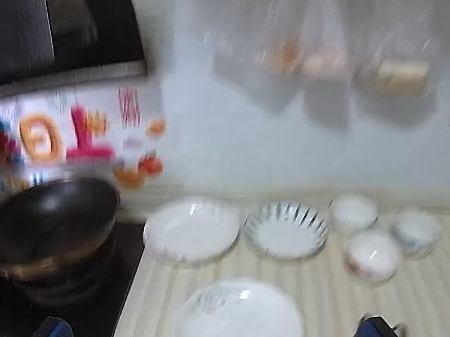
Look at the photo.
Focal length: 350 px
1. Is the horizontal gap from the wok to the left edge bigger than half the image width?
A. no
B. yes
A. no
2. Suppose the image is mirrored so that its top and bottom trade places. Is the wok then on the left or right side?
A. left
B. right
A. left
